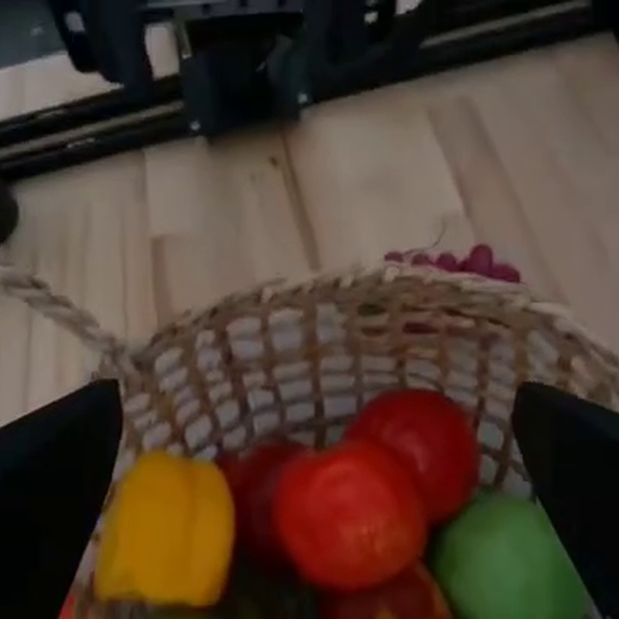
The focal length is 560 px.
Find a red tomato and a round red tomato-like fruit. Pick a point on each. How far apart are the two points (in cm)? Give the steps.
Red tomato: pixel (349, 509), depth ≈ 25.6 cm
Round red tomato-like fruit: pixel (250, 470), depth ≈ 32.9 cm
Offset across the image ≈ 5.0 cm
Depth offset = 32.9 − 25.6 = 7.3 cm
Distance = √(offset across the image² + depth offset²) = √(5.0² + 7.3²) = 8.8 cm
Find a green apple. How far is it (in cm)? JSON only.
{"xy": [502, 568], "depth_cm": 27.8}
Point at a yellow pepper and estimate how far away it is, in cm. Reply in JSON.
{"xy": [165, 539], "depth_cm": 26.7}
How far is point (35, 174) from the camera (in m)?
0.583
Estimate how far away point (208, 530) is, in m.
0.274
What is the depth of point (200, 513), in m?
0.278
